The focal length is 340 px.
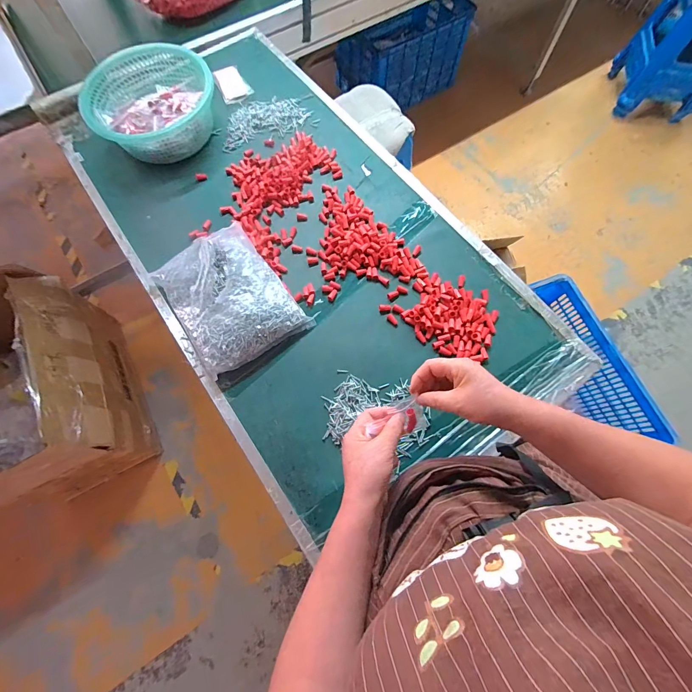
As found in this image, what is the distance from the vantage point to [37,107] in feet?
2.746

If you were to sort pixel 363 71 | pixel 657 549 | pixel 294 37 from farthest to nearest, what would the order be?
pixel 363 71 > pixel 294 37 > pixel 657 549

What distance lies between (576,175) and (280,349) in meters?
1.862

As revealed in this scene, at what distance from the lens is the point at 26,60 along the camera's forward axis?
0.913 m

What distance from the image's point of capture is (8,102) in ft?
2.779

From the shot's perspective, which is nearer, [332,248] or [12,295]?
[332,248]

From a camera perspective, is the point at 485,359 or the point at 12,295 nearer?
the point at 485,359

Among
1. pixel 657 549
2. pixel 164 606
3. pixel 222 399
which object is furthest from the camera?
pixel 164 606

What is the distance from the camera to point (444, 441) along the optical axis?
574mm

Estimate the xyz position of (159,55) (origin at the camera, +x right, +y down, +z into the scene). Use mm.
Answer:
(-434, -677, 785)

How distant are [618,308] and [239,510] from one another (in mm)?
1784

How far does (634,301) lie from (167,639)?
2.238 m

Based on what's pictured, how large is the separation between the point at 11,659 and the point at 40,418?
1012 mm

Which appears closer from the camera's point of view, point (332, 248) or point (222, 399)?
point (222, 399)

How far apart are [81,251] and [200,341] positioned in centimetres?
151.5

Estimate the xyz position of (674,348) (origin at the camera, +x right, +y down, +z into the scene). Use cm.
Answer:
(142.6, 1.2, 146.1)

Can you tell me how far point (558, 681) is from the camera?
0.150m

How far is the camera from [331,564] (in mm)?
338

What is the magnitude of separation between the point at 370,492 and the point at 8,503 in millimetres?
1213

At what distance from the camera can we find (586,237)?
1.606 metres

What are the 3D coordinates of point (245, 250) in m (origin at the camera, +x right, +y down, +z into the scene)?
(-0.192, -0.184, 0.645)

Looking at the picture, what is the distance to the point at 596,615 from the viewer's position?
0.177 meters

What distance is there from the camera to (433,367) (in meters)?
0.419
